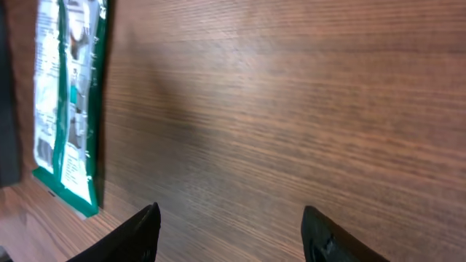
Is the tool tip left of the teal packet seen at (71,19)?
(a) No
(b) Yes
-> a
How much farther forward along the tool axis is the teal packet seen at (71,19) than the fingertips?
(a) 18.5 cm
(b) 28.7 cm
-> a
